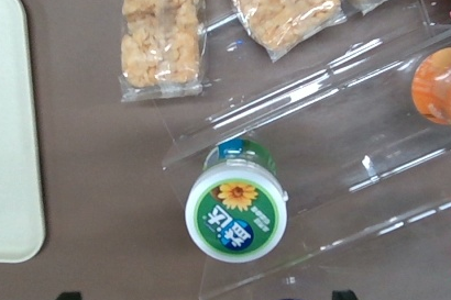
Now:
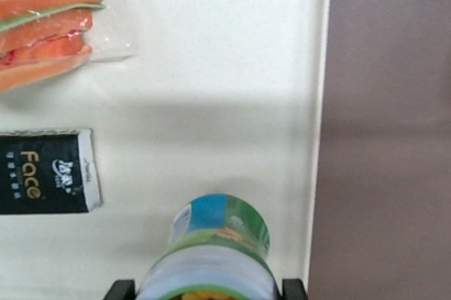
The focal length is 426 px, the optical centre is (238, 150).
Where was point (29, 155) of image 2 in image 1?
out of view
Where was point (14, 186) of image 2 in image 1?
out of view
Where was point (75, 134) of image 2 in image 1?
out of view
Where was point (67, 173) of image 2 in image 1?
out of view
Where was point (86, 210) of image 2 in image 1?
out of view
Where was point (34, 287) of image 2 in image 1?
out of view
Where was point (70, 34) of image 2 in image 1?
out of view
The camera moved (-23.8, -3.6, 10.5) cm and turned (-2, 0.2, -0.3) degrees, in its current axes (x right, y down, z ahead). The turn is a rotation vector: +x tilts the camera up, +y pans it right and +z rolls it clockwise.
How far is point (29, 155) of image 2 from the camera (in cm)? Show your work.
Match in image 1: out of view, so can't triangulate
Depth ≈ 26.2 cm
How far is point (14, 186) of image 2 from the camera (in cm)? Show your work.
Match in image 1: out of view, so can't triangulate
Depth ≈ 26.8 cm
